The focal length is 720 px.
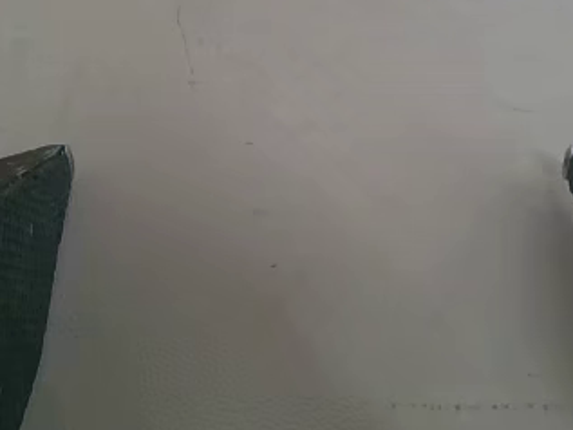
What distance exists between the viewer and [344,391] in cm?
9.3

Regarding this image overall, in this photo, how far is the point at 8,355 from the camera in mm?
77

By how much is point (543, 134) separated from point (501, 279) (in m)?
0.026

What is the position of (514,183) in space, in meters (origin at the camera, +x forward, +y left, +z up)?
(0.109, -0.034, 0.005)

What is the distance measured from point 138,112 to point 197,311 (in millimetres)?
33

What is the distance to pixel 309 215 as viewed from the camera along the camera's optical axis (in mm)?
104

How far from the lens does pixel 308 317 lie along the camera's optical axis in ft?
0.319

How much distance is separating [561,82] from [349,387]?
0.063m

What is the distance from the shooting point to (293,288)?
9.9 centimetres

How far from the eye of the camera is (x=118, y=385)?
0.091 m

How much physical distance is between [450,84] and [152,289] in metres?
0.058

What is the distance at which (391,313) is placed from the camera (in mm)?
98

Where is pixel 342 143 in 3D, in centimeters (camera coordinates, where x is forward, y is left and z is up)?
(10.9, -0.9, 1.1)

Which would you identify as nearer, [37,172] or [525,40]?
[37,172]

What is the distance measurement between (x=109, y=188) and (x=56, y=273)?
0.57 inches

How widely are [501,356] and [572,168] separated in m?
0.026

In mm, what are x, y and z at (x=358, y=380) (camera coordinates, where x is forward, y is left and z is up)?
(94, -9, -21)

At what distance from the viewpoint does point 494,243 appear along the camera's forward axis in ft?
0.341

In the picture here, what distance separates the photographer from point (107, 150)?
10.6cm
